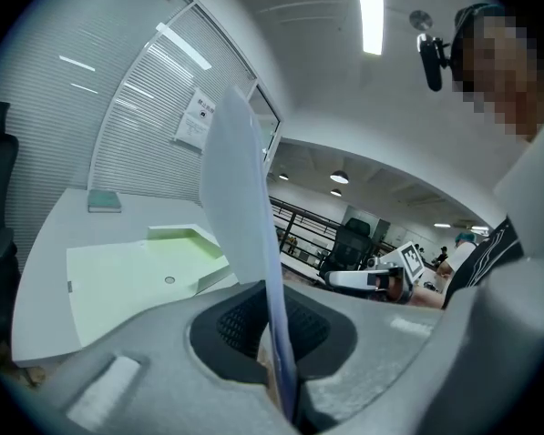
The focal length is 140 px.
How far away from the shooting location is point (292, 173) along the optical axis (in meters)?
5.923

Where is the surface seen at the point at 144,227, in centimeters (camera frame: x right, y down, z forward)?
(-58.0, 5.2, 49.2)

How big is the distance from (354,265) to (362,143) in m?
1.916

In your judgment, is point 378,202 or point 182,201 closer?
point 182,201

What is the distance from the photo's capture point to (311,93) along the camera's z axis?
6.826 ft

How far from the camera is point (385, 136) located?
5.500 ft

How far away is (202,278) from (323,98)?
3171mm

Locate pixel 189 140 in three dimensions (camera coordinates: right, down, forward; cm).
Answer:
(-73.0, -68.2, 101.3)

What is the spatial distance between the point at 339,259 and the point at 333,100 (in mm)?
2789

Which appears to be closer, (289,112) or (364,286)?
(364,286)

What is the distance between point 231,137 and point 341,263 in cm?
208.3

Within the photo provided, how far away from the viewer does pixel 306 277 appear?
2.092 m

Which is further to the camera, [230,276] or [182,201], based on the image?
[182,201]

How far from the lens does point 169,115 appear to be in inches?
29.71

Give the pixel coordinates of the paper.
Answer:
[241,192]

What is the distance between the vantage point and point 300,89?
2.082 meters

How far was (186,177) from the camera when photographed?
115.5 centimetres

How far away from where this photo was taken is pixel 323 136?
2063 millimetres
